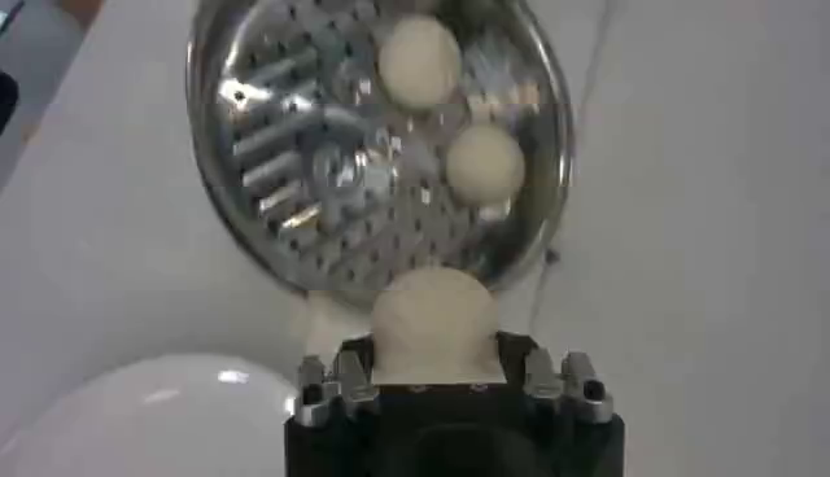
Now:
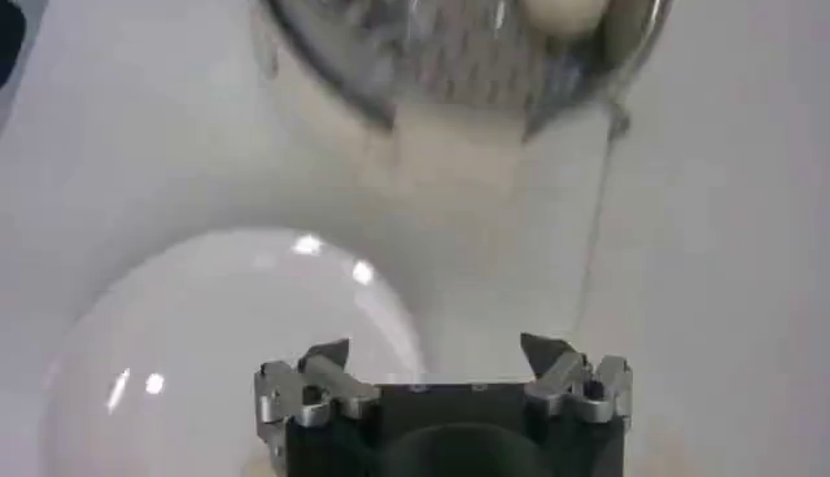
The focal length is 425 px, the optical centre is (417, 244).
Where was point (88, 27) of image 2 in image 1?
[64, 164]
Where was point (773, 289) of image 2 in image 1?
[699, 404]
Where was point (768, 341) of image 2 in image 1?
[692, 455]
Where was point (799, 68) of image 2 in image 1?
[724, 200]
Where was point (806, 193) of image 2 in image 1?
[730, 314]
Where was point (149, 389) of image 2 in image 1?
out of view
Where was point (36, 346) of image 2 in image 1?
out of view
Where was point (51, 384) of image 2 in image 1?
out of view
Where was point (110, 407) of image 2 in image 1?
out of view
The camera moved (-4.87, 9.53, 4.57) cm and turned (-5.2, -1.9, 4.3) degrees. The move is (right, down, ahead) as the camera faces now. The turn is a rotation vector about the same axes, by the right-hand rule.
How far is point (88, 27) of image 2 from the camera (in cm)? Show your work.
In image 1: (64, 164)
Lens distortion: small
Corrected for the turn = (64, 164) rotated by (5.2, 1.9, -4.3) degrees = (75, 152)
Shift in y = 152 - 27 = 125 px
Pixels from centre = 152 - 244 = -92 px
Depth = (focal length · move down - pixels from centre · move ahead) / shift = (425 · 9.53 - (-92) · 4.57) / 125 = (4050.25 - (-420.44)) / 125 = 4470.69 / 125 = 35.8 cm
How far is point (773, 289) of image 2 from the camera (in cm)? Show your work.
In image 1: (699, 404)
Lens distortion: small
Corrected for the turn = (699, 404) rotated by (5.2, 1.9, -4.3) degrees = (721, 343)
Shift in y = 343 - 289 = 54 px
Pixels from centre = 343 - 244 = 99 px
Depth = (focal length · move down - pixels from centre · move ahead) / shift = (425 · 9.53 - 99 · 4.57) / 54 = (4050.25 - 452.43) / 54 = 3597.82 / 54 = 66.6 cm
